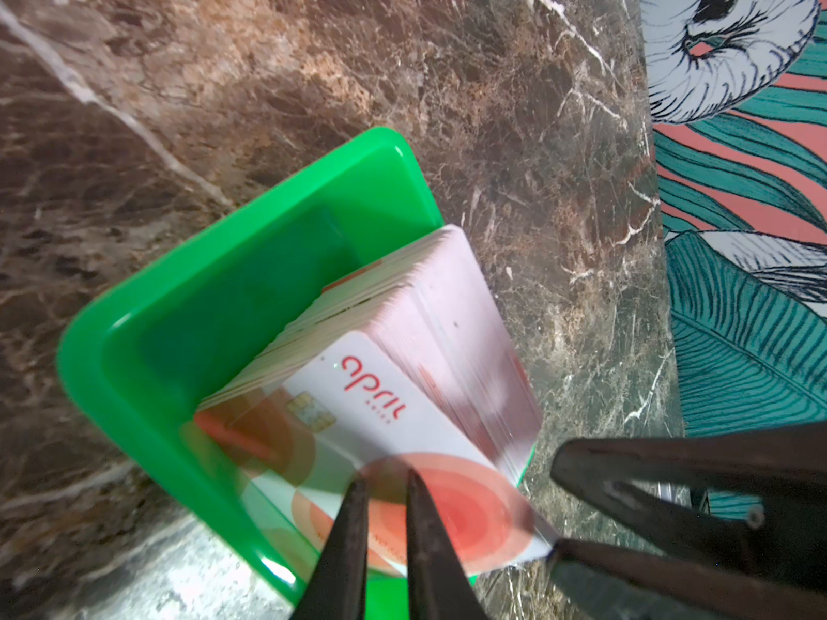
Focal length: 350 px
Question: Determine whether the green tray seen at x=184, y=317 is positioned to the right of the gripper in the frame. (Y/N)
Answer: N

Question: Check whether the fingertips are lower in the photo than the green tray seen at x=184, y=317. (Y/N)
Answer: Y

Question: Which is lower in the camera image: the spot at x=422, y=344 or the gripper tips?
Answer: the gripper tips

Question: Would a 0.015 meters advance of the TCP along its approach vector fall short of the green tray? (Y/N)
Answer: Y

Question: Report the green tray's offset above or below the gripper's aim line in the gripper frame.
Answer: up 0.038 meters

